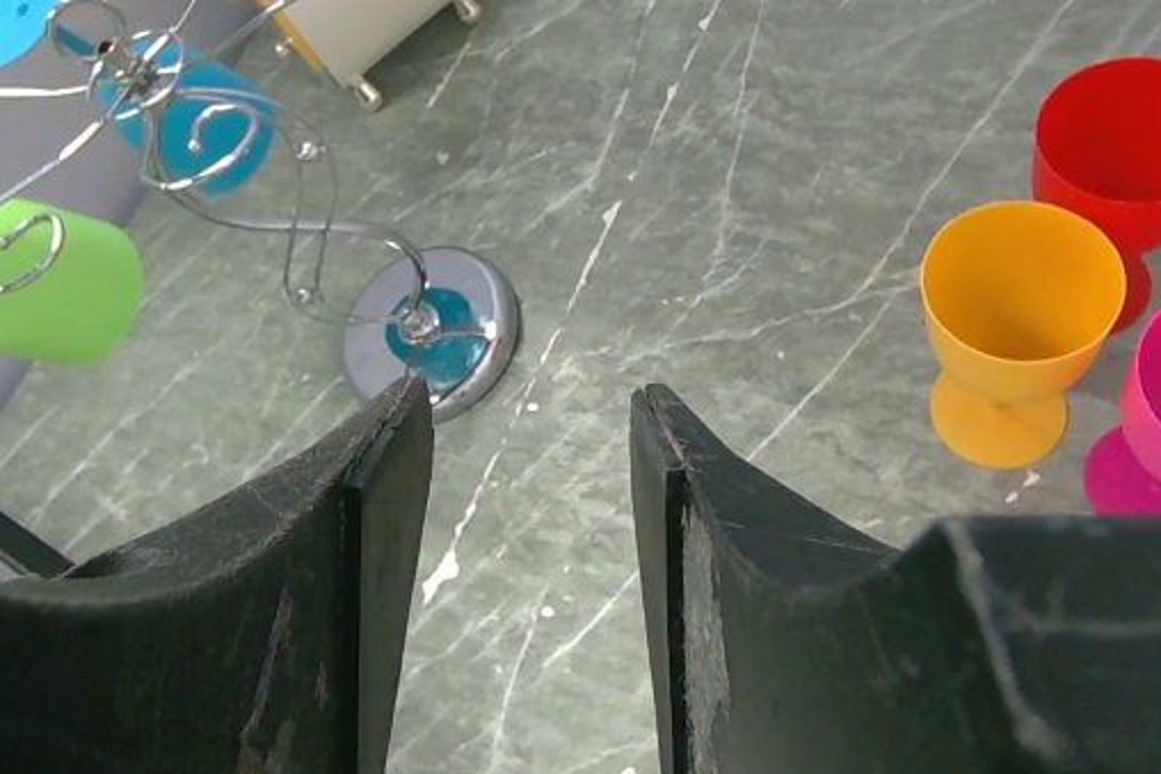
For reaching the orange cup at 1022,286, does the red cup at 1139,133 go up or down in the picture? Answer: Down
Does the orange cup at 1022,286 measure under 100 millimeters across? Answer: Yep
